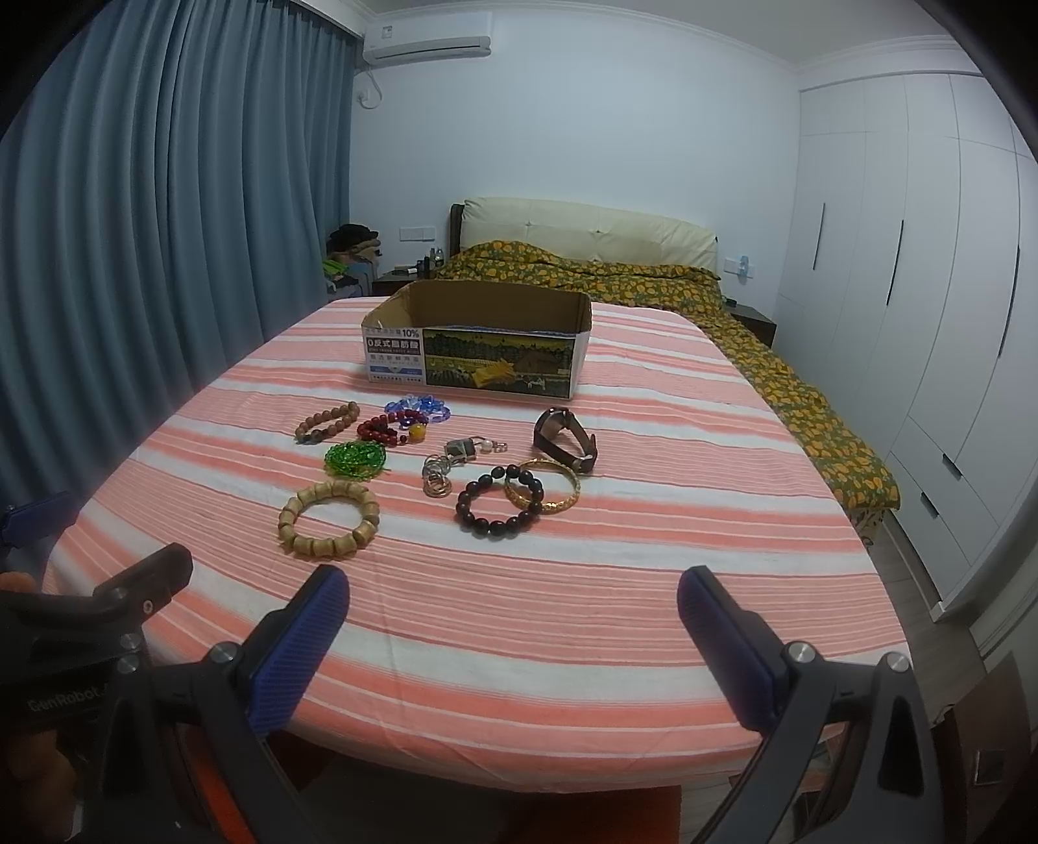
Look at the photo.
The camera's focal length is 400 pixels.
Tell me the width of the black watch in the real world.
about 6.8 cm
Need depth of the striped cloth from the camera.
about 22.0 cm
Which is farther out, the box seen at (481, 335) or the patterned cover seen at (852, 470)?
the patterned cover
